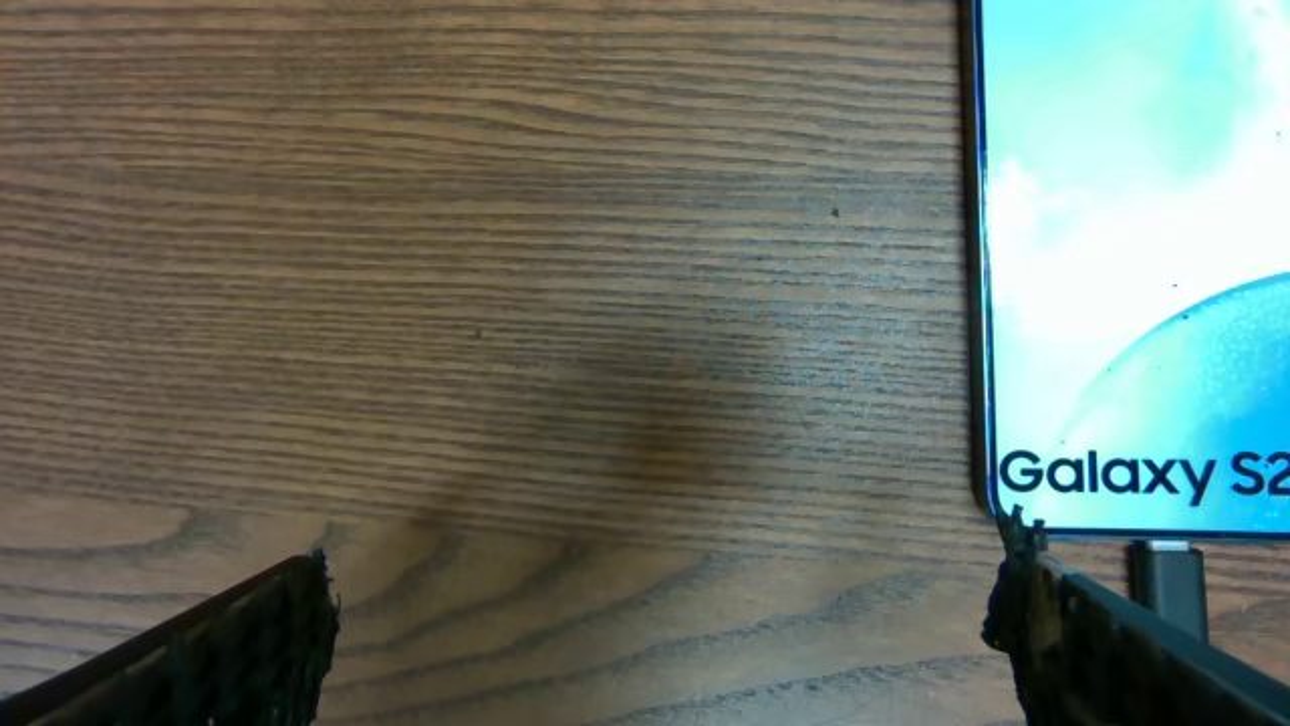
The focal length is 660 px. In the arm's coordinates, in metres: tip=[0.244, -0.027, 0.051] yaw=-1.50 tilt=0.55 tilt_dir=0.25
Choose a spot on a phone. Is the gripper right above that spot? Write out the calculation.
Phone: at (1125, 103)
Spot straight below the gripper: (670, 528)
Error right in the image ≈ 0.101 m
Error up in the image ≈ 0.096 m
Image right, in the arm's axes = (cos(yaw), sin(yaw)) = (cos(-1.50), sin(-1.50)) = (0.071, -0.997)
Image up, in the arm's axes = (-sin(yaw), cos(yaw)) = (0.997, 0.071)
Move = error right · image right + error up · image up = 0.101 · (0.071, -0.997) + 0.096 · (0.997, 0.071) = (0.103, -0.094) m
Goal = tip + move = (0.244, -0.027) + (0.103, -0.094) = (0.347, -0.121) m
Distance to move = √(0.103² + (-0.094)²) = 0.139 m
Lined up (within 0.02 m)? 0.139 ≥ 0.02, so no
